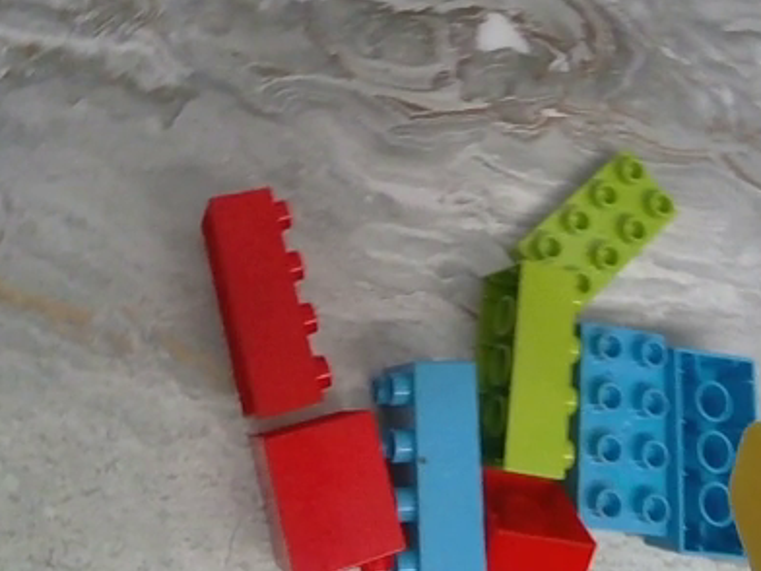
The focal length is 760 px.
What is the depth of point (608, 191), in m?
0.279
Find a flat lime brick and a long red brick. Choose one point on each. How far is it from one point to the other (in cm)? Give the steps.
Flat lime brick: at (602, 222), depth ≈ 27.6 cm
Long red brick: at (264, 302), depth ≈ 21.6 cm
Gap across the image ≈ 11.8 cm
Depth gap = 27.6 − 21.6 = 6.0 cm
Distance = √(gap across the image² + depth gap²) = √(11.8² + 6.0²) = 13.2 cm
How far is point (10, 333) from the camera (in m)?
0.227
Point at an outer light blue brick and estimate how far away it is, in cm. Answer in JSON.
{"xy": [715, 451], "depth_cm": 25.2}
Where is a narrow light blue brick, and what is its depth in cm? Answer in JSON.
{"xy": [447, 476], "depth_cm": 21.4}
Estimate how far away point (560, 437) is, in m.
0.226
